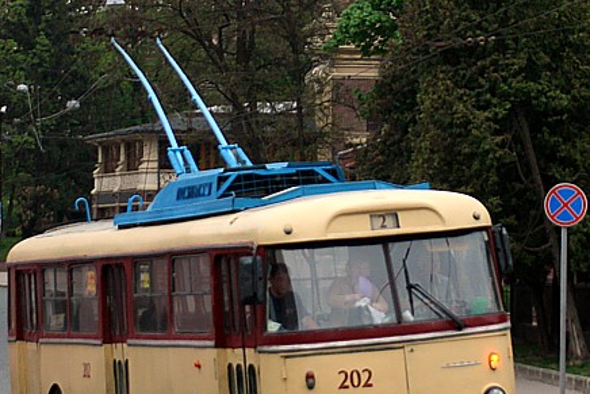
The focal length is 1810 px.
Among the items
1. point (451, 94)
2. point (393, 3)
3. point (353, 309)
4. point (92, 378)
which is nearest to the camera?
point (353, 309)

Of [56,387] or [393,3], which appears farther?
[393,3]

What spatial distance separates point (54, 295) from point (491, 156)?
14.7 meters

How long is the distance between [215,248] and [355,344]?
1710 mm

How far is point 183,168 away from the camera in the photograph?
21678mm

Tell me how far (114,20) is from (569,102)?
20.6m

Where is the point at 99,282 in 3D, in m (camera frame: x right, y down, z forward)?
(-1.94, 0.84, 17.94)

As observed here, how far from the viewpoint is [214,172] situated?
16.8m

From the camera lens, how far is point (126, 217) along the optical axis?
17965 mm

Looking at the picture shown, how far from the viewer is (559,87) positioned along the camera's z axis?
3342cm

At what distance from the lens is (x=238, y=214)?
15.2 m

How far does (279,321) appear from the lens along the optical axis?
1420 cm

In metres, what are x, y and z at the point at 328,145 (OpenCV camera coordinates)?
(0.95, -1.47, 51.67)

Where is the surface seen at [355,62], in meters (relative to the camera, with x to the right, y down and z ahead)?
(2.01, -4.47, 60.27)

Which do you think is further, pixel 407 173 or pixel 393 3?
pixel 393 3

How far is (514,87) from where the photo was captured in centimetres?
3300

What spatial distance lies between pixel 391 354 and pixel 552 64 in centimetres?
2016

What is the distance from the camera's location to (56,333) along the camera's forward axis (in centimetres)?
1936

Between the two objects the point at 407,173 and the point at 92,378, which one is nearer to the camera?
the point at 92,378

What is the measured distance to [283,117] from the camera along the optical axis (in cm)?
5103

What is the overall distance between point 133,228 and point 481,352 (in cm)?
438

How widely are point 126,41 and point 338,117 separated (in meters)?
6.50

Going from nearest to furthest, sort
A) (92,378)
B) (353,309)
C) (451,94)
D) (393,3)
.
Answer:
(353,309), (92,378), (451,94), (393,3)
